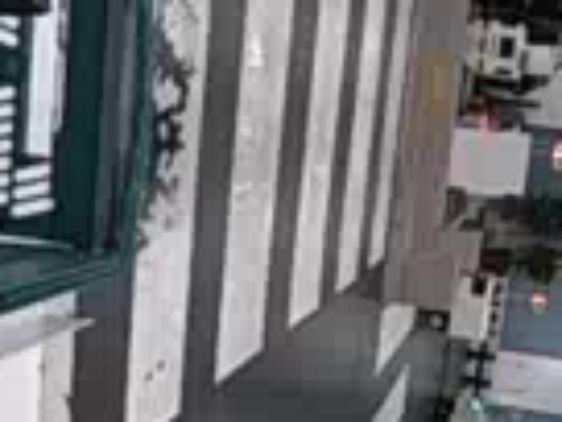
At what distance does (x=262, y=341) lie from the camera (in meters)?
3.956

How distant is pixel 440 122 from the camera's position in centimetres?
746.1

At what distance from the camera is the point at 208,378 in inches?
132.50

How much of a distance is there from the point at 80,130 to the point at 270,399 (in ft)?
12.464

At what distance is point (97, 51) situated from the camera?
1.537ft

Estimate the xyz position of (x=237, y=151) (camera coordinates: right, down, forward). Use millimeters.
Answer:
(-147, -214, 3343)

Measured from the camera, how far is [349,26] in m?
4.677

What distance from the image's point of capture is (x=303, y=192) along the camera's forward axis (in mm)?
4283

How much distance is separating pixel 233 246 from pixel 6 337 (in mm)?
2812

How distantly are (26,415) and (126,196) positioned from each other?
308mm

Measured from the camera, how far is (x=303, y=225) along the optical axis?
14.291 ft

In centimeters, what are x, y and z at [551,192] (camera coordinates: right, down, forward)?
(388.8, -26.7, 1255.5)

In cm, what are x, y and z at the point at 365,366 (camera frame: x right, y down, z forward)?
(62.7, 113.4, 645.5)

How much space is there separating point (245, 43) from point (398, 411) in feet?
19.699

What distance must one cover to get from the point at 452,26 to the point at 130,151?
7.300 metres

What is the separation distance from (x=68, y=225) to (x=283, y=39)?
3.260m

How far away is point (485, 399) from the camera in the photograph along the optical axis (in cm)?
1278.8

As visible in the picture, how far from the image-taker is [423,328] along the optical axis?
9.778m
